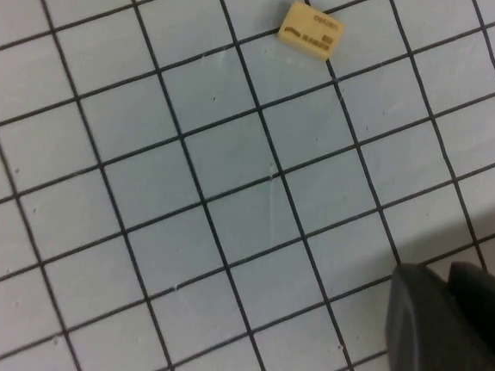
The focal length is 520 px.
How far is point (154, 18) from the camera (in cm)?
32.1
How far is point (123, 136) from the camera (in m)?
0.316
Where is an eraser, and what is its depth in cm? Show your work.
Pixel: (309, 30)
Edge pixels: (285, 18), (336, 44)
Size in pixels = √((336 - 285)² + (44 - 18)²) = 57 px
Actual size ≈ 3.5 cm
Distance from the camera = focal length × actual size / size in pixels = 520 × 3.5 / 57 = 31.9 cm
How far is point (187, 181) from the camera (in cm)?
31.7
